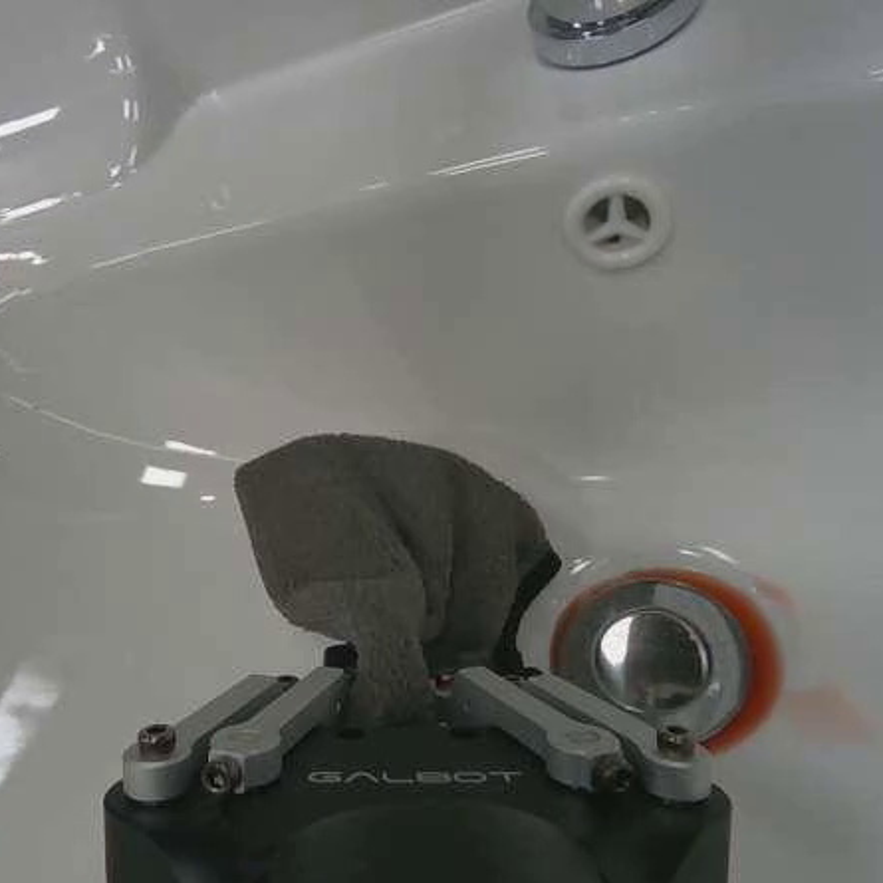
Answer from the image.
The real-world width of the drain @ 618,223 is close to 3 cm.
Relative to the camera, the washbasin sits at a depth of 29 cm.
